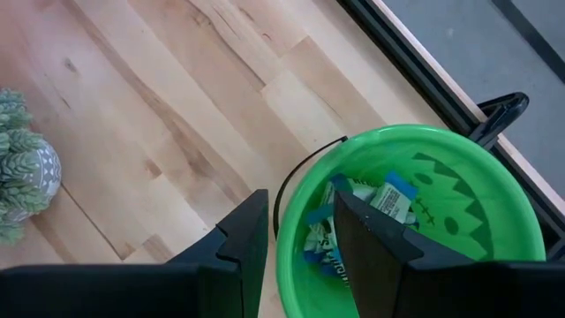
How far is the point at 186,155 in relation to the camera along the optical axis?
0.999ft

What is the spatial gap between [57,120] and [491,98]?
1.47m

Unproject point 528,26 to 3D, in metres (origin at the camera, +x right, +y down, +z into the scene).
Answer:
(1.094, -0.577, 1.263)

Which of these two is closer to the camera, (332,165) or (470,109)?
(332,165)

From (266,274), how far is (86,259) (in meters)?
0.18

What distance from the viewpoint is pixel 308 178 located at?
175 millimetres

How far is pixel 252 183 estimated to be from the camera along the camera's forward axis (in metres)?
0.30

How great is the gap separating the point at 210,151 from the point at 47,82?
0.622 feet

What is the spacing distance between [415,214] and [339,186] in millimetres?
75

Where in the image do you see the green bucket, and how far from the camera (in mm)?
(481, 220), 209 mm

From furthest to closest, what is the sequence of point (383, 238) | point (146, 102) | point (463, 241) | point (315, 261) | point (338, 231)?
point (146, 102)
point (315, 261)
point (463, 241)
point (338, 231)
point (383, 238)

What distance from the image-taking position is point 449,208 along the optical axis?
236 millimetres

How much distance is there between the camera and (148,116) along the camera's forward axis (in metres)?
0.31

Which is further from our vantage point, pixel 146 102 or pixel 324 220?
pixel 146 102

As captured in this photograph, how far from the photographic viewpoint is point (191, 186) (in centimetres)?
30.2

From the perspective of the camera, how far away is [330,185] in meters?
0.28

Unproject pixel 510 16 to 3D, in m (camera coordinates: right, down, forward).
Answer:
(1.017, -0.625, 1.263)

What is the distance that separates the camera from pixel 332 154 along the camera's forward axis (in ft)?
0.57
